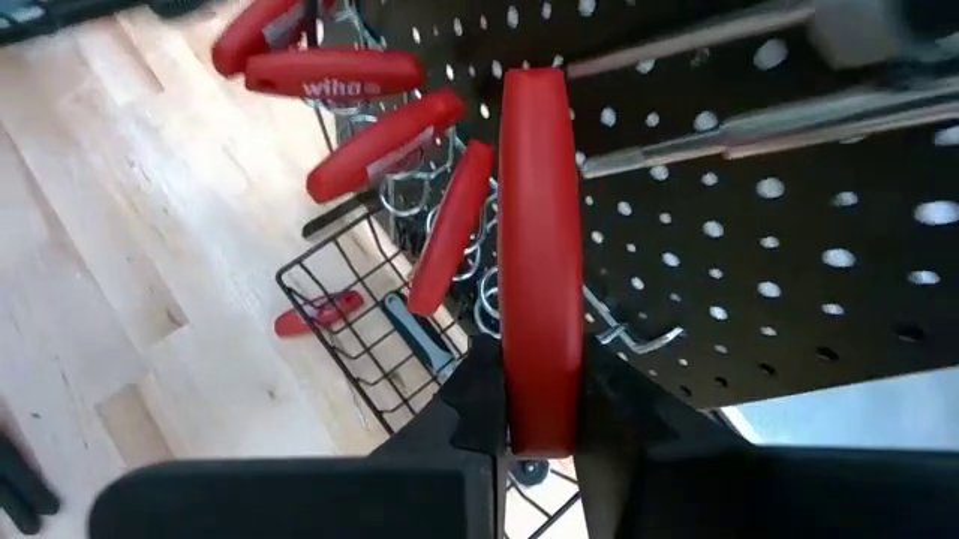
Prompt: How about the red-handled screwdriver at pixel (x=538, y=225), does it exceed 3.4 centimetres across?
Response: No

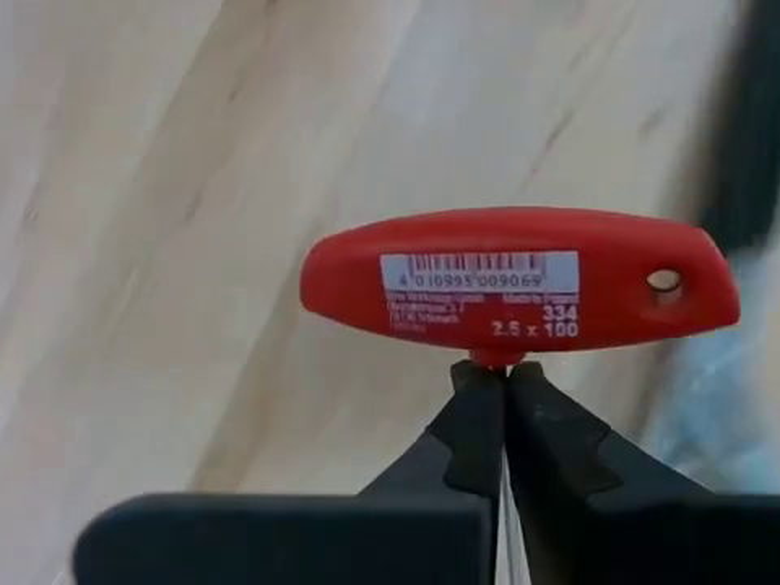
Prompt: How about the red T-handle hex key at pixel (x=517, y=291), does it exceed 6 centimetres across?
Response: No

